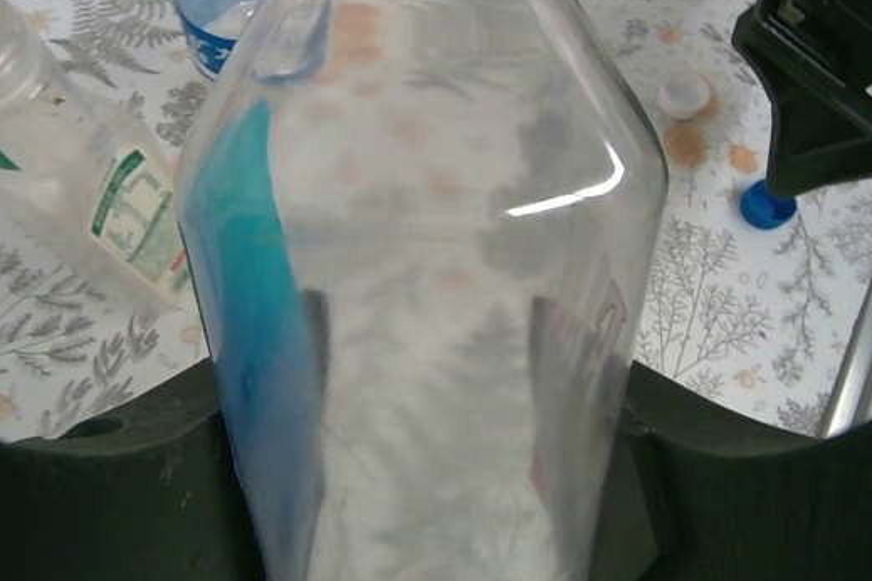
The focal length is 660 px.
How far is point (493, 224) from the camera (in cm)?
6.1
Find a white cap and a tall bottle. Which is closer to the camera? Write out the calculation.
White cap: at (684, 96), depth ≈ 44.3 cm
Tall bottle: at (419, 212), depth ≈ 6.1 cm
Depths: 6.1 < 44.3
Closer: tall bottle
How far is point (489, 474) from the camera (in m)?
0.07
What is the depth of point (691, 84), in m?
0.45
